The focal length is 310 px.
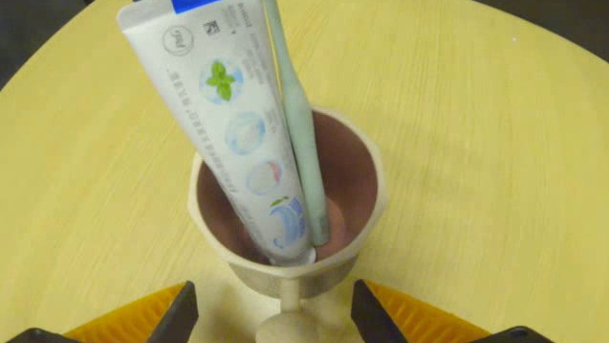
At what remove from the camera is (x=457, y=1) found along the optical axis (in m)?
0.466

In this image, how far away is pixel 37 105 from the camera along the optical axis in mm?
361

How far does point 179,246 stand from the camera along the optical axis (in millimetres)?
270

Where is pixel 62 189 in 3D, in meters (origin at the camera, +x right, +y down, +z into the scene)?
(-0.301, 0.030, 0.294)

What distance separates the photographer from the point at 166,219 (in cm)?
28.2

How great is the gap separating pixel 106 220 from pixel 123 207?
0.092ft

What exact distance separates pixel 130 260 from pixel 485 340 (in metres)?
0.303

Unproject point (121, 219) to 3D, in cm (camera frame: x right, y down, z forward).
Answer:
(-19.2, 6.1, 27.9)

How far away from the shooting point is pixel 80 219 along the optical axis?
0.277m

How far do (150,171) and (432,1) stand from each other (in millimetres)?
577

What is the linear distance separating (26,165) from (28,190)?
0.052m

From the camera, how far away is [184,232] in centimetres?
27.7

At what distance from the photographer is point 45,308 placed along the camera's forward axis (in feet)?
0.738

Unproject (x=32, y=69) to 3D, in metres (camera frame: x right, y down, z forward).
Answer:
(-0.569, -0.237, 0.411)

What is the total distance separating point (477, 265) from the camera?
0.258 m

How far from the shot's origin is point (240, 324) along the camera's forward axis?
0.239 metres
